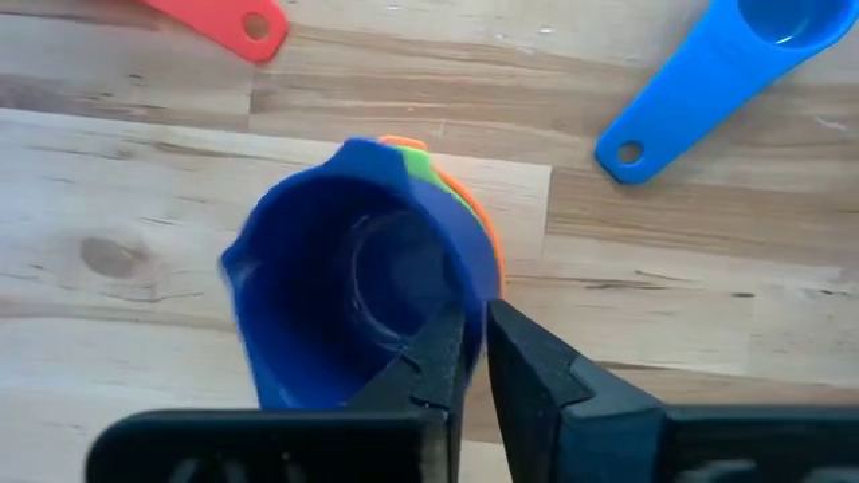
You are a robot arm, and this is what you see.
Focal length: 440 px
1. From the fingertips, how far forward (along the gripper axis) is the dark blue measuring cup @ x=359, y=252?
57 millimeters ahead.
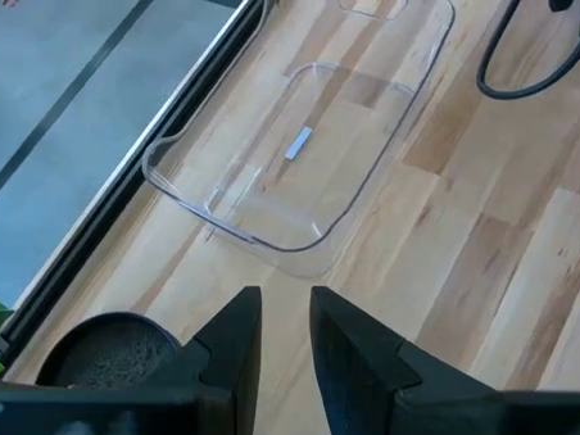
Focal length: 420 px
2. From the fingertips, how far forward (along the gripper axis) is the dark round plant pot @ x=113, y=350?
162 millimeters ahead.
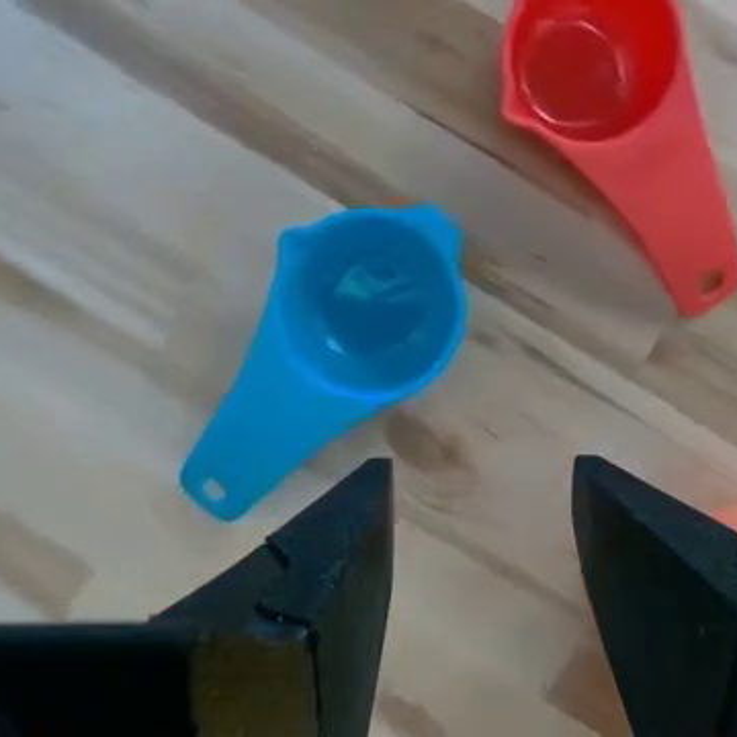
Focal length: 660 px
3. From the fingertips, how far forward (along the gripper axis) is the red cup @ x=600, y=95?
165 millimeters ahead.
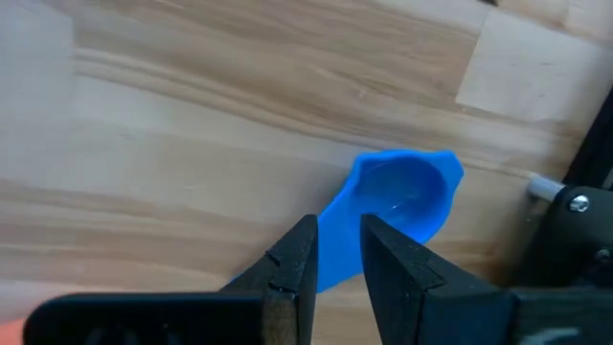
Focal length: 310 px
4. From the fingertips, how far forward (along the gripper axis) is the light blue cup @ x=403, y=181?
42 millimeters ahead.
